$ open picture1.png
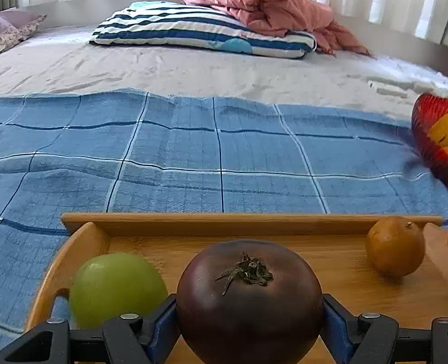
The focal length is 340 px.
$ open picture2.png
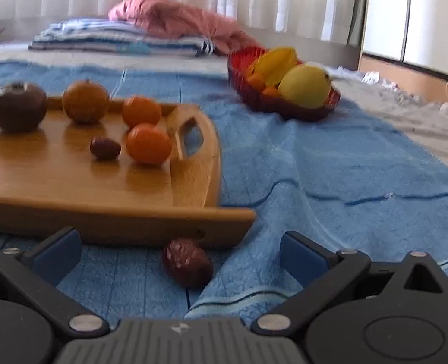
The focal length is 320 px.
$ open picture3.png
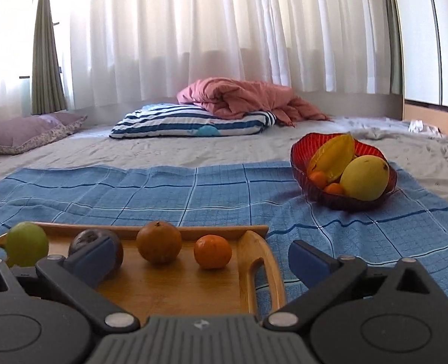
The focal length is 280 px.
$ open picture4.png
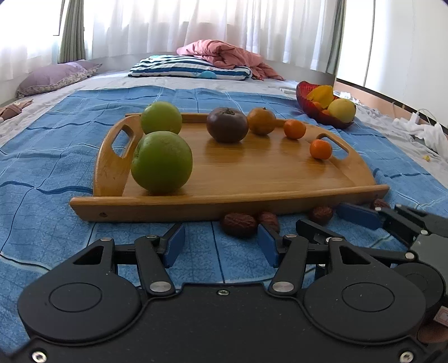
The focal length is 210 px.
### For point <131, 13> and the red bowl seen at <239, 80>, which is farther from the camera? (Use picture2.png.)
I'd go with point <131, 13>.

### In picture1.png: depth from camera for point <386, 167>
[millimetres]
Looks like 435 mm.

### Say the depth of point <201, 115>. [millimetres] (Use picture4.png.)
Point <201, 115> sits about 376 mm away.

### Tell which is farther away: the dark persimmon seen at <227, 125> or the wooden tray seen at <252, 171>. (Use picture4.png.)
It's the dark persimmon.

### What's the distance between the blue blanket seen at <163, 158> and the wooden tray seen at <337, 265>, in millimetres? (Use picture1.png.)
Roughly 220 mm.

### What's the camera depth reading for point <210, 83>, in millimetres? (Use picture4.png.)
Roughly 890 mm.

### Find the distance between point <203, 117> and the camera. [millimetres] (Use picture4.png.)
About 378 mm.

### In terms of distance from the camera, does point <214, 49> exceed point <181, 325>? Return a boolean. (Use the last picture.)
True

